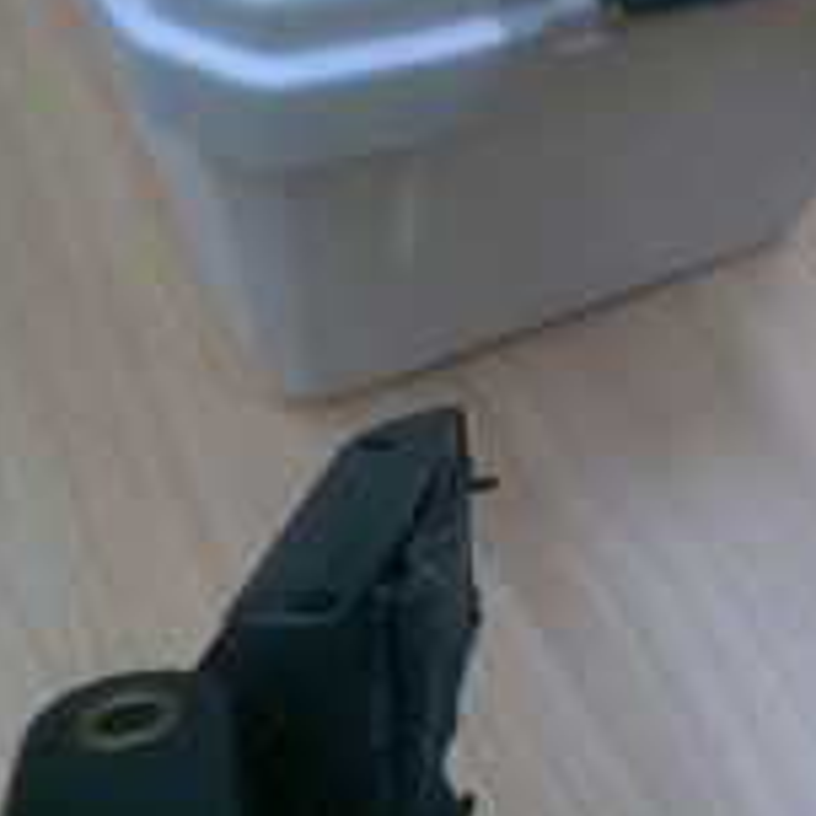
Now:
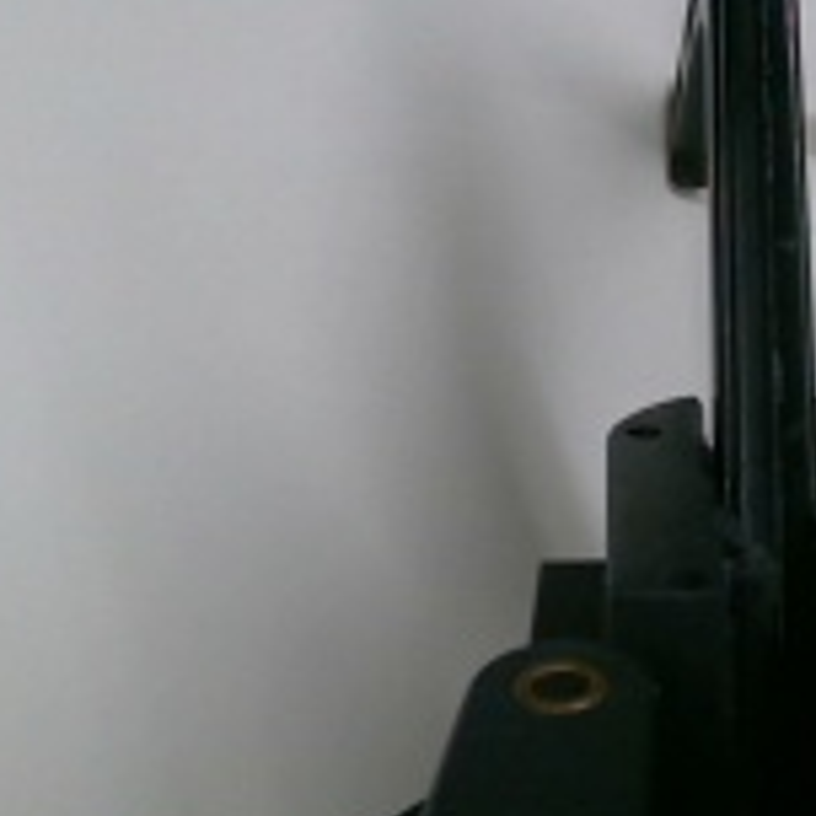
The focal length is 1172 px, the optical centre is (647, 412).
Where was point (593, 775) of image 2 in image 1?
on the gripper
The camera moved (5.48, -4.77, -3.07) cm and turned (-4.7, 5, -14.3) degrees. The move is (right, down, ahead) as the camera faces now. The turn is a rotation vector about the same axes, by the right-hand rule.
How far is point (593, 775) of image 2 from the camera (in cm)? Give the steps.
In image 1: it moves with the camera, so can't triangulate
Depth by eye ≈ 6.3 cm
